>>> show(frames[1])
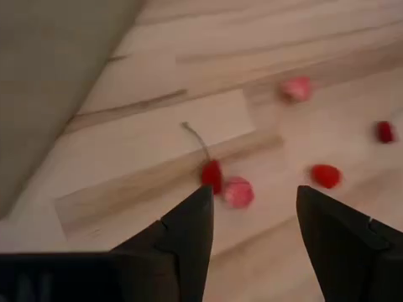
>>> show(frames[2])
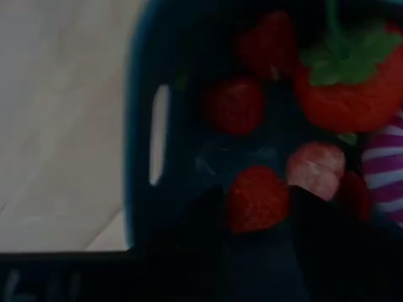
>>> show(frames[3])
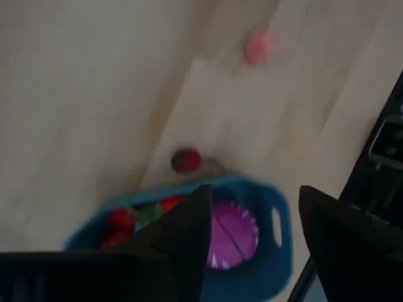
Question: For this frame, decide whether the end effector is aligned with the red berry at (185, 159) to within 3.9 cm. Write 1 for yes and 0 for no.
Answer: 0

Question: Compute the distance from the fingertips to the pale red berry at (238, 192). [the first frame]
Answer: Straight-line range from the fingertips to the pale red berry at (238, 192): 13.0 cm.

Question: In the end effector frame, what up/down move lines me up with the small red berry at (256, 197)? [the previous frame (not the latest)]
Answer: For the arm to point straight at the small red berry at (256, 197), its up/down shift in the gripper's own frame is 0.7 cm up.

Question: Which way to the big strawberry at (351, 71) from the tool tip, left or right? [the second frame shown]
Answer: Compared with the jaws, the big strawberry at (351, 71) is off to the right.

